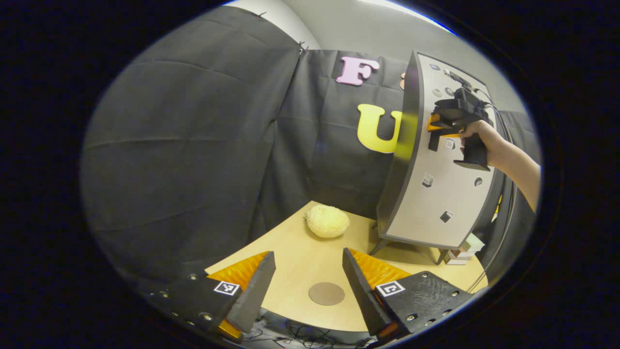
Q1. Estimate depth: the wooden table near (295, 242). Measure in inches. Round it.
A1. Close to 20 in.

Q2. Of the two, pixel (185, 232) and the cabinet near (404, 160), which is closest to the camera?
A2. The nearer one is the cabinet near (404, 160).

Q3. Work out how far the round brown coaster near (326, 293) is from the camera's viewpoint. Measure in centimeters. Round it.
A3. It's about 30 cm away.

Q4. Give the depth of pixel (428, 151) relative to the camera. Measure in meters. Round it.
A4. It's 0.34 m away.

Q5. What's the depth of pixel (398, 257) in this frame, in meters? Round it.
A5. About 0.47 m.

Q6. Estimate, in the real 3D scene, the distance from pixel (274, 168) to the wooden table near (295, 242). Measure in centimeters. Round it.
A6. Looks like 57 cm.

